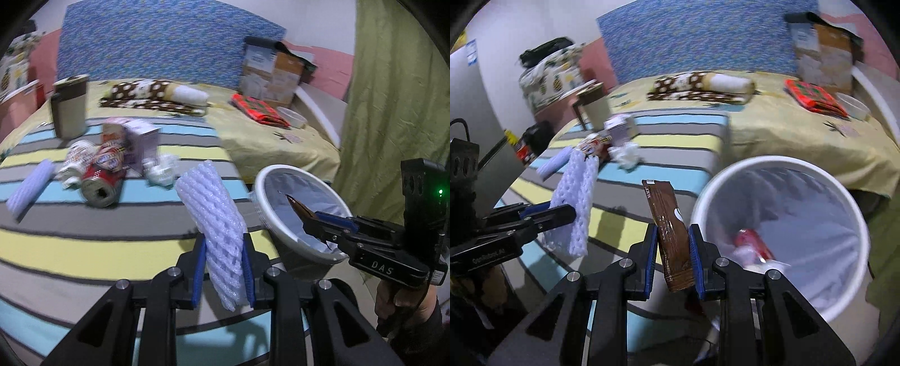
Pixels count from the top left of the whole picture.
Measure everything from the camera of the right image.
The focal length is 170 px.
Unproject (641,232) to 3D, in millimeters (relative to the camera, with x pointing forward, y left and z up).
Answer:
(201, 35, -54)

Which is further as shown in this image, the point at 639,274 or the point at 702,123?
the point at 702,123

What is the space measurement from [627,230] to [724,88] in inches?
26.37

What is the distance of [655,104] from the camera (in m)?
0.754

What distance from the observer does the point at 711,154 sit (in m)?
0.284

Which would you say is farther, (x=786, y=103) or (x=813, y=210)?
(x=786, y=103)

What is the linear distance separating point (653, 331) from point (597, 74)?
1.976 metres

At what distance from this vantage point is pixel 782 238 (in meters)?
0.262

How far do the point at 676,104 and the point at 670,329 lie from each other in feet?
2.489

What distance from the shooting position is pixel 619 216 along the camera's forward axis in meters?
0.225

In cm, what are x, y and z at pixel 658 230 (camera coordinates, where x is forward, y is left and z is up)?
(11.6, 0.7, -3.0)

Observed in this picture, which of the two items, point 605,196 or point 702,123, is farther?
point 702,123

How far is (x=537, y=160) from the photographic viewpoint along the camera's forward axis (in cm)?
46.7

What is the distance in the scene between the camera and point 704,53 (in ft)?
3.472

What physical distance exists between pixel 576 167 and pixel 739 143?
48.4cm

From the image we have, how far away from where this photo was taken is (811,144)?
390 millimetres

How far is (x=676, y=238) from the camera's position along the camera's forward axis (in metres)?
0.115
